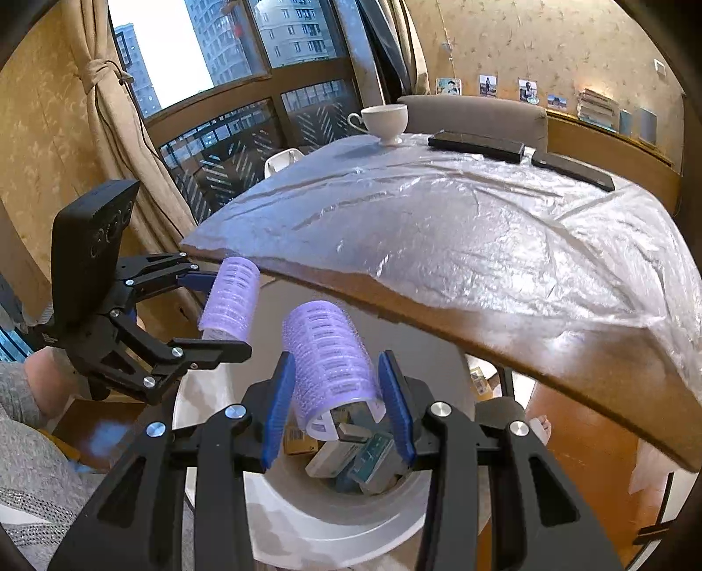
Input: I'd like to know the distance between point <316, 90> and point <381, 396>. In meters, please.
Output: 1.73
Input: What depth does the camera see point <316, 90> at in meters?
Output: 1.28
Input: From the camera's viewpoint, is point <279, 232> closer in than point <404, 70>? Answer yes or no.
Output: yes
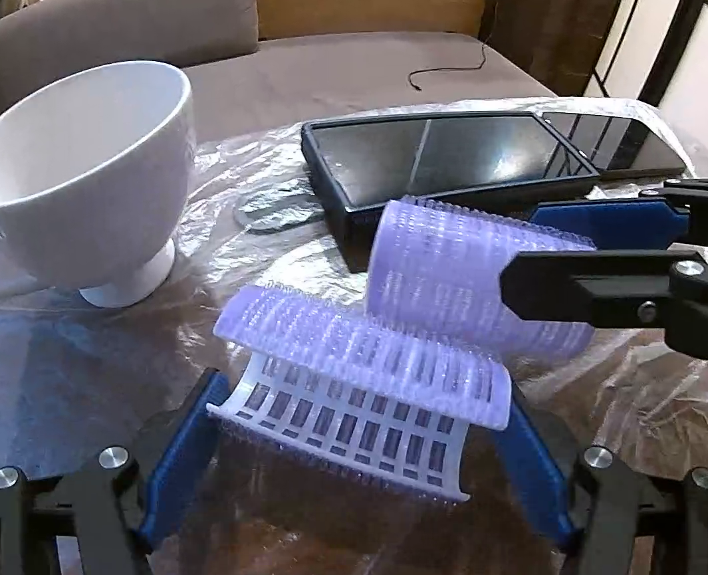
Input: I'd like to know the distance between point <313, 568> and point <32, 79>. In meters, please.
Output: 1.42
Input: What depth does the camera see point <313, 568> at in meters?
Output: 0.09
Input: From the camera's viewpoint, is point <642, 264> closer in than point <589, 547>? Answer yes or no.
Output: no
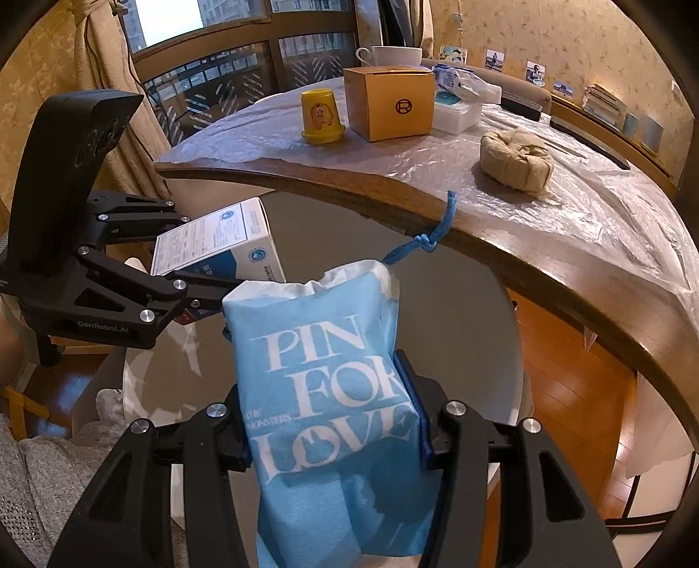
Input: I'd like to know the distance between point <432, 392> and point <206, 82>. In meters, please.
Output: 1.41
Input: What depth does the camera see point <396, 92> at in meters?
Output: 0.15
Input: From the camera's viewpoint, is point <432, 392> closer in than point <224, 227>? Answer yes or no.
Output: yes
